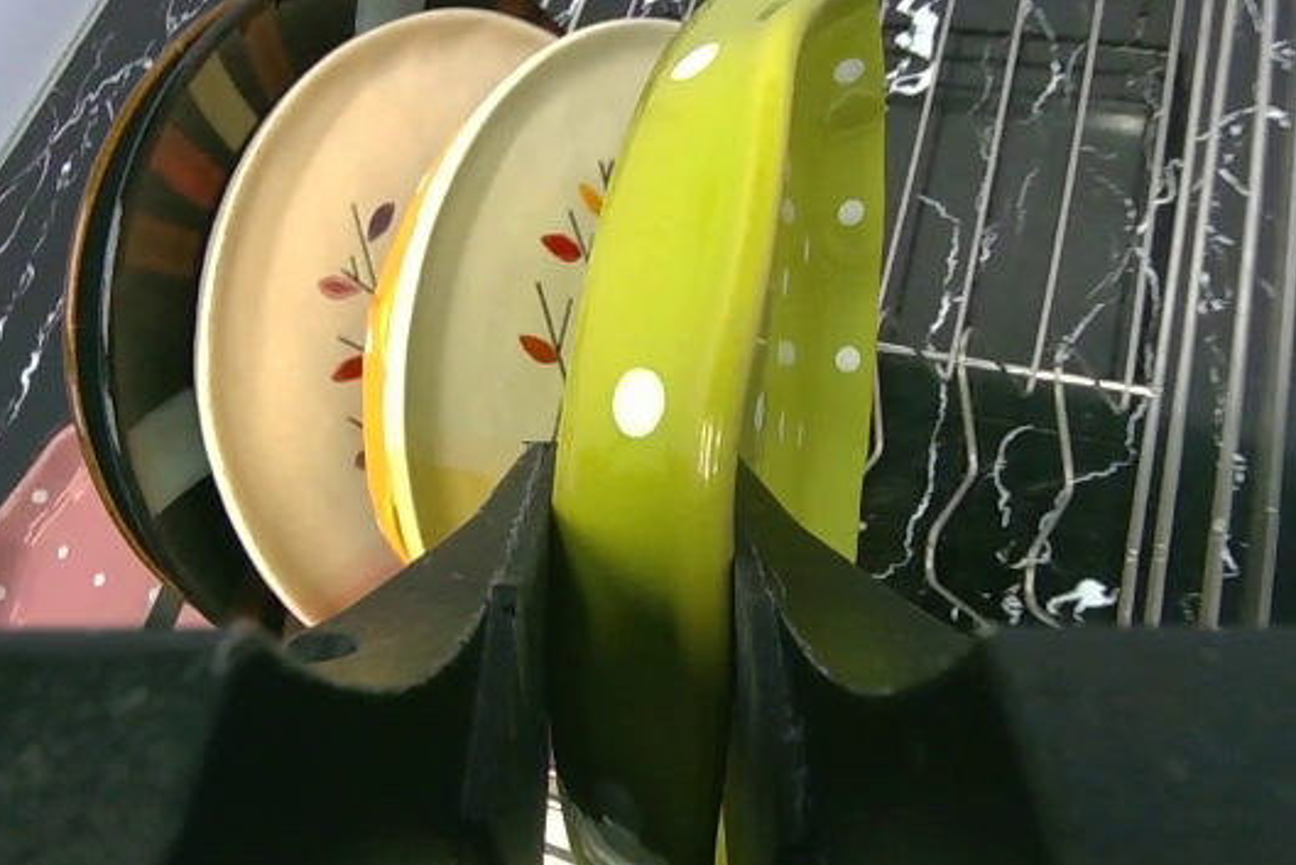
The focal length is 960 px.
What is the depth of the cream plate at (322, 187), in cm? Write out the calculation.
Actual size ≈ 15.6 cm
Edge pixels: (255, 564), (418, 14)
Size in the image = √((418 − 255)² + (564 − 14)²) = 574 px
Depth = focal length × actual size / size in the image = 960 × 15.6 / 574 = 26.1 cm
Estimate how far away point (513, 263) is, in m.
0.236
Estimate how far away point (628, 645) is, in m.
0.106
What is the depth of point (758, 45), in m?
0.120
